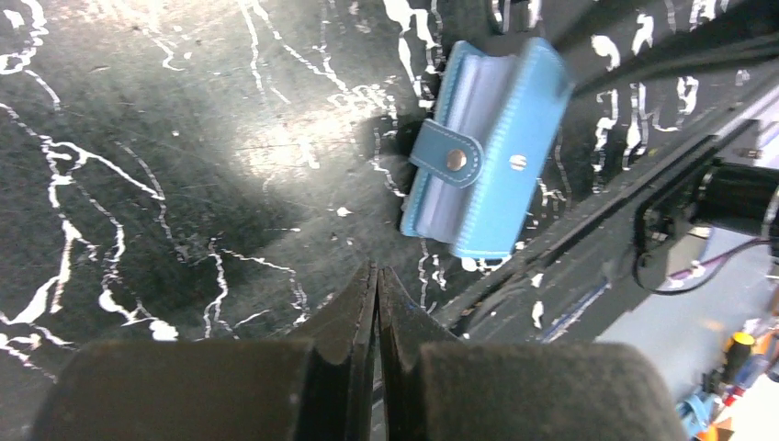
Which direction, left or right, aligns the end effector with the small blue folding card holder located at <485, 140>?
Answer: right
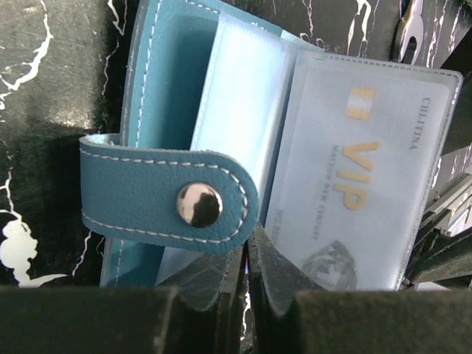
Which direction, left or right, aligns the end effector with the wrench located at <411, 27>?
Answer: right
